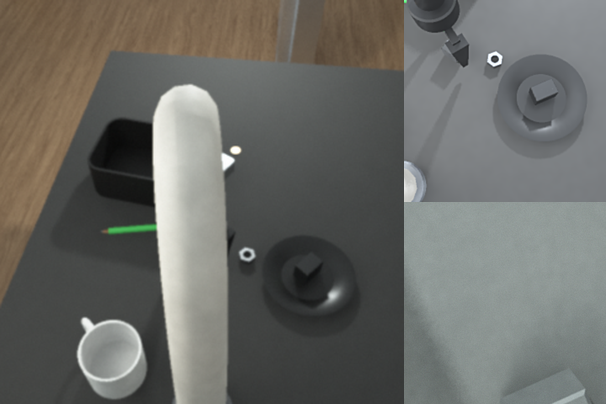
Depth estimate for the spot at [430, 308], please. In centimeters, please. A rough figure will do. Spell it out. Seventeen centimetres.
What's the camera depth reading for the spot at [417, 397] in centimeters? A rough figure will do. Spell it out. Seventeen centimetres.
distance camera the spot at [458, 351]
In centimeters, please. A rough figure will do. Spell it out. Seventeen centimetres.
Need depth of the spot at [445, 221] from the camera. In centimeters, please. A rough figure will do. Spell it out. Seventeen centimetres.
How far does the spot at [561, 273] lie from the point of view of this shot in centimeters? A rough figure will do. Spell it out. Seventeen centimetres.
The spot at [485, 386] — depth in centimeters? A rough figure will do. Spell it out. Seventeen centimetres.
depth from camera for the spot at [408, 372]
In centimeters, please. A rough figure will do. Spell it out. Seventeen centimetres.
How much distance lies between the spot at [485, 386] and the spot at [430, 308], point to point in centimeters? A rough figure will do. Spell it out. Four centimetres.
